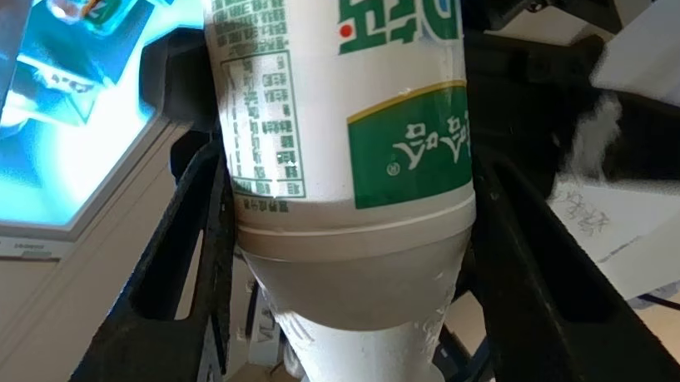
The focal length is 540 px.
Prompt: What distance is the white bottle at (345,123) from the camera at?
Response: From the viewpoint of this photo, the white bottle at (345,123) is 3.3 in away.

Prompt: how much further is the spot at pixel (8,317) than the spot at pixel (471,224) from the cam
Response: The additional distance from the camera to the spot at pixel (8,317), beyond the spot at pixel (471,224), is 38.7 in.

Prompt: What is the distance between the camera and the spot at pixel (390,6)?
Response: The camera is separated from the spot at pixel (390,6) by 3.2 in.

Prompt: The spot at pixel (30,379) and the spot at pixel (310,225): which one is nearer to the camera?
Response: Of the spot at pixel (30,379) and the spot at pixel (310,225), the lower depth value goes to the spot at pixel (310,225).

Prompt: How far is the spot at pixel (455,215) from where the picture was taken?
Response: Looking through the camera, the spot at pixel (455,215) is about 3.7 in away.

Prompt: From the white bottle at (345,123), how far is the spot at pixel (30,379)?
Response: A straight line from the white bottle at (345,123) to the spot at pixel (30,379) would be 59.3 in long.

